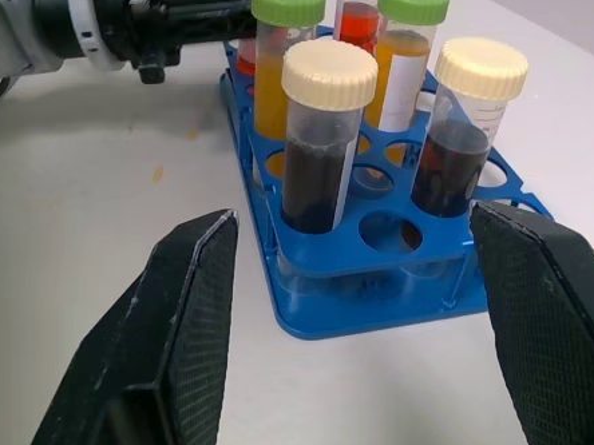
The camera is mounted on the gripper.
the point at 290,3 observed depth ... 0.226 m
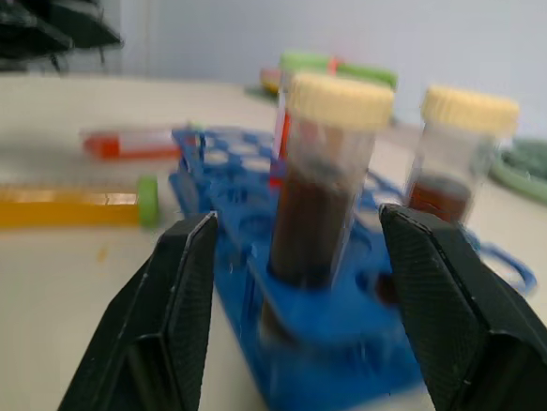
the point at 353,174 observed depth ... 0.123 m
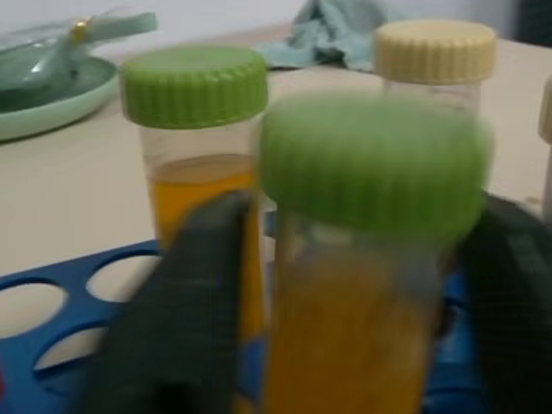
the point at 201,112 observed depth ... 0.122 m
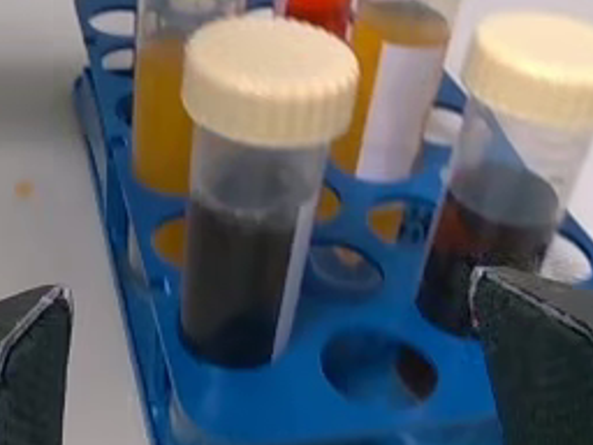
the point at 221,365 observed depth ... 0.220 m
